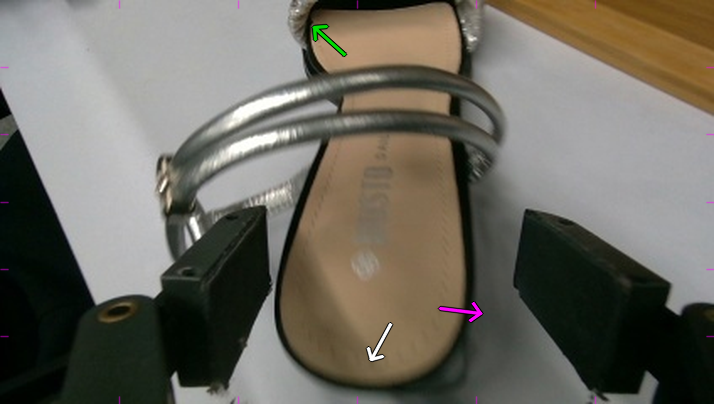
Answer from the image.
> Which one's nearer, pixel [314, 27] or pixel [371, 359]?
pixel [371, 359]
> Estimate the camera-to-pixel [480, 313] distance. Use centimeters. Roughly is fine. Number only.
14
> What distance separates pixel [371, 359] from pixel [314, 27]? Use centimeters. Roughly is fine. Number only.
17
